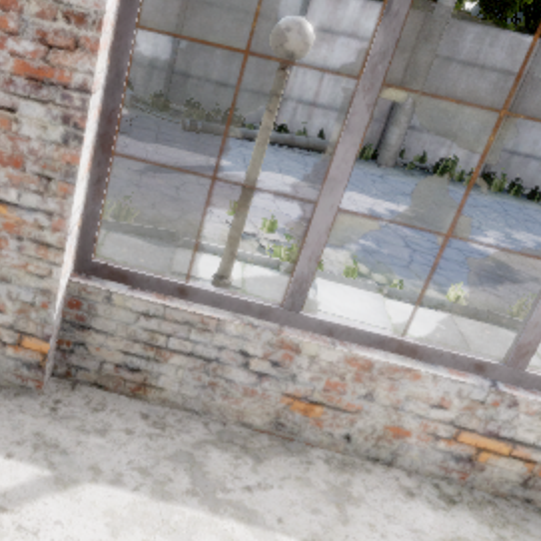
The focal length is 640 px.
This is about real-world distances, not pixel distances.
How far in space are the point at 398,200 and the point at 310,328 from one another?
11.2m

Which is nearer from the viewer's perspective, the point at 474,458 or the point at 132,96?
the point at 474,458

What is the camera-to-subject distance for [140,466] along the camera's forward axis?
11.2 feet

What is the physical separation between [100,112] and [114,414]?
1.76 metres

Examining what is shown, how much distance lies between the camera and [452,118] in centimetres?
1807

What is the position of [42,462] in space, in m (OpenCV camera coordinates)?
(-1.20, 1.01, 3.20)

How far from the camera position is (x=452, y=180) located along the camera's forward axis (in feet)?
58.8

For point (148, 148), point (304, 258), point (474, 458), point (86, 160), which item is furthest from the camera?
point (148, 148)

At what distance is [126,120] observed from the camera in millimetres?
14749

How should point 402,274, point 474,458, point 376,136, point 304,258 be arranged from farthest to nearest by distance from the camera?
point 376,136 → point 402,274 → point 474,458 → point 304,258

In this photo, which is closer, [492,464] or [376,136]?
[492,464]

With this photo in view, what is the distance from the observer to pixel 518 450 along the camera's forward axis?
161 inches

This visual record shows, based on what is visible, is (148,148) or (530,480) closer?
(530,480)

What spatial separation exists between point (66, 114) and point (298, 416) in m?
2.23

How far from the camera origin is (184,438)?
3738mm

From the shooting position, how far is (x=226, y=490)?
137 inches

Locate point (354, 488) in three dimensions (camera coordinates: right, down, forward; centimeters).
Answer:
(43, 124, 385)

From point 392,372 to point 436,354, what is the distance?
0.29m

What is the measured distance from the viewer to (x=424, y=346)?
3.92m

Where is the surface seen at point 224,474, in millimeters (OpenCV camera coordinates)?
(-284, 1129, 3588)

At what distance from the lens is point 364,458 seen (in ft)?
13.5

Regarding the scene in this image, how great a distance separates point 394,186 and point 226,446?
41.5 ft

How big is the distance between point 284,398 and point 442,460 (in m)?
1.01
